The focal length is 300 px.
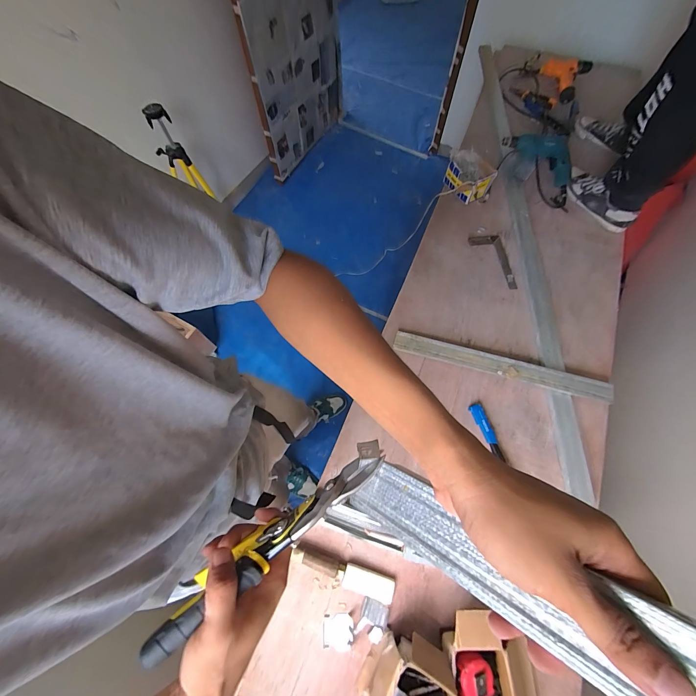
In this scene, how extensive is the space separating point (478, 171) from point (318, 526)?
3.733 ft

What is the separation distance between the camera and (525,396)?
0.787m

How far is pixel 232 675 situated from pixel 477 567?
0.213 meters

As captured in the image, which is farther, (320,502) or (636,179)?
(636,179)

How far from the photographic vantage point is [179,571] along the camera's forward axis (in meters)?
0.372

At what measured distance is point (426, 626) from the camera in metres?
0.594

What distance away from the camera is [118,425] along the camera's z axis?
0.271 m

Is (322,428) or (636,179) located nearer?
(636,179)

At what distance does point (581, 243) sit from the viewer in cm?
95.4

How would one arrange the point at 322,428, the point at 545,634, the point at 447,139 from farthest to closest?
the point at 447,139 > the point at 322,428 > the point at 545,634

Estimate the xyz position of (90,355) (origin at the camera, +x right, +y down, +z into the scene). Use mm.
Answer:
(-196, 5, 227)

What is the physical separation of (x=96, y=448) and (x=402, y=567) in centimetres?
63.0

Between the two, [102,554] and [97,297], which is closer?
[97,297]

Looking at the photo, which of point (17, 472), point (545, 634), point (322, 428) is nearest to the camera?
point (545, 634)

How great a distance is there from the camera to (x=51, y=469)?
0.712 feet

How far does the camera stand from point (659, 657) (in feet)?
0.446

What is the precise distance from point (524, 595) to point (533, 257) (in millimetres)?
1002

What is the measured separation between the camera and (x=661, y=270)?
5.234 ft

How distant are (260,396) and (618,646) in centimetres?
49.4

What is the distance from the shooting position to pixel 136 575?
0.970ft

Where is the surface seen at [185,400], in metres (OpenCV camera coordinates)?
(-0.182, 0.058, 0.335)

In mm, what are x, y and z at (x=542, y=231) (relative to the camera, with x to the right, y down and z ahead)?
(635, -382, 978)

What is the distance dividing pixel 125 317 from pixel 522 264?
1038 mm
